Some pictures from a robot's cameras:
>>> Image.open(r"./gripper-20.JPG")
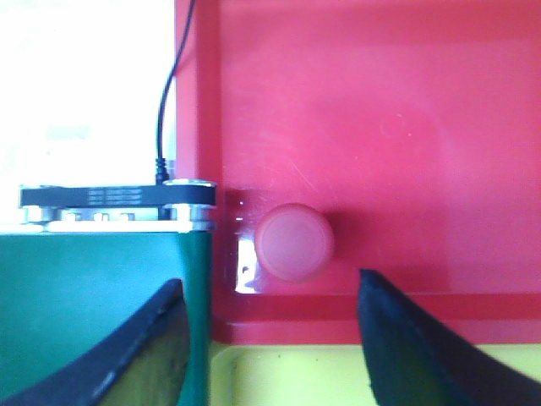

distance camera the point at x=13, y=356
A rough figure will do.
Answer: 203 millimeters.
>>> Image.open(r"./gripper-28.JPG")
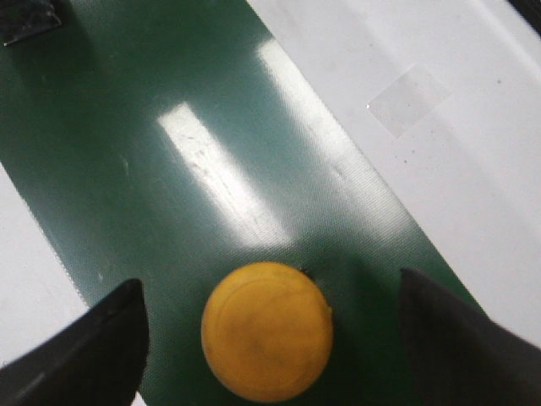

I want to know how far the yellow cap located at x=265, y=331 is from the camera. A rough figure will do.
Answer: Looks like 133 millimeters.
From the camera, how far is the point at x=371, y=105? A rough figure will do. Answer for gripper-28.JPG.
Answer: 280 millimeters, roughly.
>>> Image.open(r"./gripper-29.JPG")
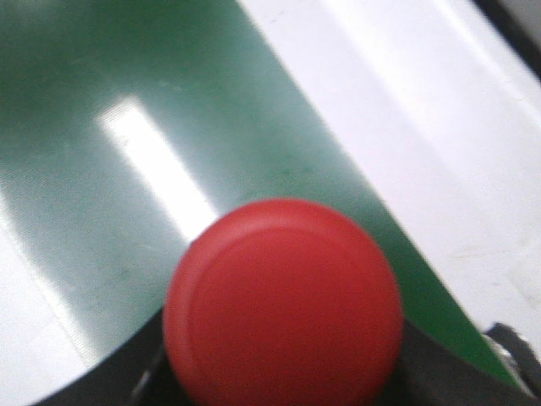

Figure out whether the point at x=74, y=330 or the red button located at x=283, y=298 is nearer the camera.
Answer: The red button located at x=283, y=298 is nearer.
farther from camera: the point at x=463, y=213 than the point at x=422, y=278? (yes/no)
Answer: Yes.
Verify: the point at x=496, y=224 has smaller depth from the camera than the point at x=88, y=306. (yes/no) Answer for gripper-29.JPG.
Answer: No.
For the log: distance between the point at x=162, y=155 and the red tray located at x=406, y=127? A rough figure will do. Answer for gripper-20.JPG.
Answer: roughly 161 millimeters
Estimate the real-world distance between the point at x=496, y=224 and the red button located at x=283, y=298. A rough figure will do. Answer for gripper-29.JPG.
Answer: Close to 256 millimeters.
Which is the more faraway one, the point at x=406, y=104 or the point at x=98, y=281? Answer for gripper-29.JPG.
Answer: It would be the point at x=406, y=104.
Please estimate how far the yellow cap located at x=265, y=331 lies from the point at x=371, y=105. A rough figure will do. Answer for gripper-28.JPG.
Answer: About 193 millimeters apart.
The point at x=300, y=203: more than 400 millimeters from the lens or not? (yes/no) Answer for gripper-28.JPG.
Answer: No.
